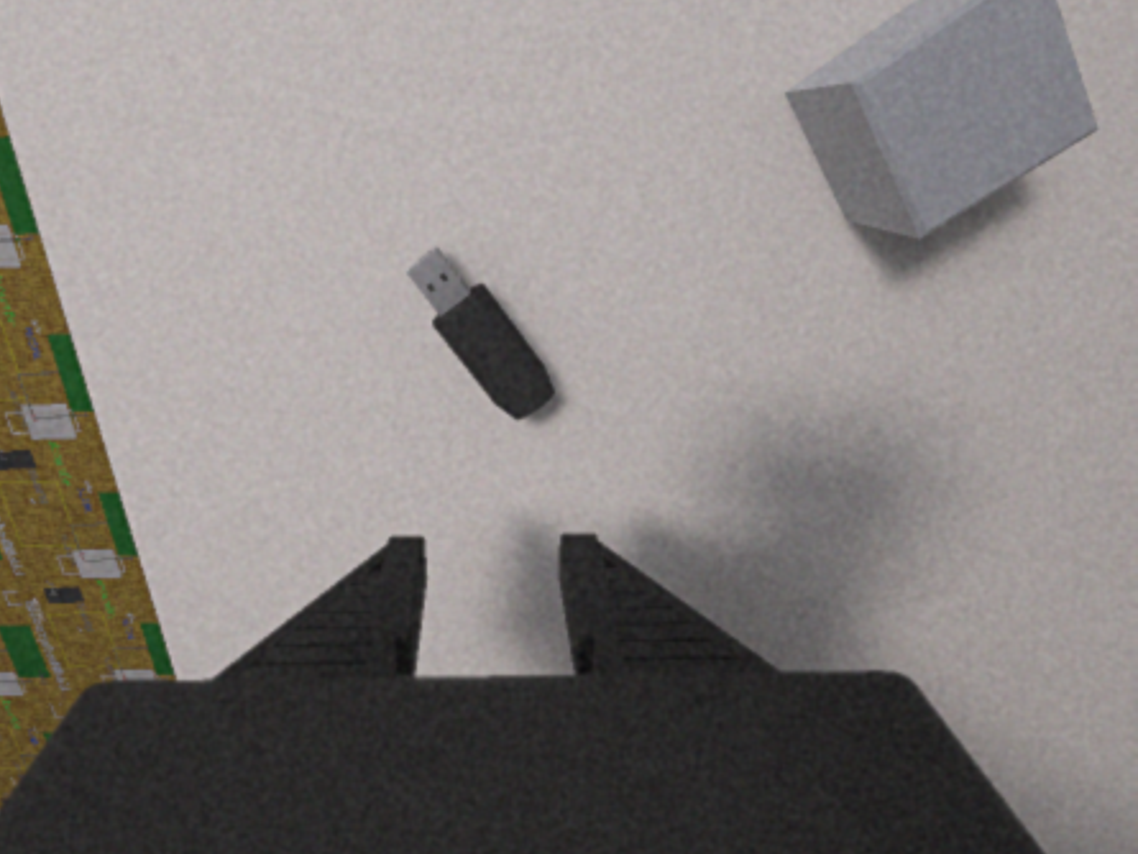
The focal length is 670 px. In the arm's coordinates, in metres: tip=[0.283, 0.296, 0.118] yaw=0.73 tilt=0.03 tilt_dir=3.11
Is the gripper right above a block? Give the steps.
Block: pixel (947, 100)
Spot straight below the gripper: (495, 434)
Offset right in the image ≈ 0.074 m
Offset up in the image ≈ 0.071 m
Image right, in the arm's axes = (cos(yaw), sin(yaw)) = (cos(0.73), sin(0.73)) = (0.745, 0.667)
Image up, in the arm's axes = (-sin(yaw), cos(yaw)) = (-0.667, 0.745)
Move = offset right · image right + offset up · image up = 0.074 · (0.745, 0.667) + 0.071 · (-0.667, 0.745) = (0.008, 0.102) m
Goal = tip + move = (0.283, 0.296) + (0.008, 0.102) = (0.291, 0.398) m
Distance to move = √(0.008² + 0.102²) = 0.102 m
Lined up (within 0.02 m)? 0.102 ≥ 0.02, so no
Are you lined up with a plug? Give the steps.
Plug: pixel (482, 338)
Spot straight below the gripper: (495, 434)
Offset right in the image ≈ -0.002 m
Offset up in the image ≈ 0.027 m
Image right, in the arm's axes = (cos(yaw), sin(yaw)) = (cos(0.73), sin(0.73)) = (0.745, 0.667)
Image up, in the arm's axes = (-sin(yaw), cos(yaw)) = (-0.667, 0.745)
Move = offset right · image right + offset up · image up = -0.002 · (0.745, 0.667) + 0.027 · (-0.667, 0.745) = (-0.019, 0.019) m
Goal = tip + move = (0.283, 0.296) + (-0.019, 0.019) = (0.264, 0.315) m
Distance to move = √((-0.019)² + 0.019²) = 0.027 m
Lined up (within 0.02 m)? 0.027 ≥ 0.02, so no
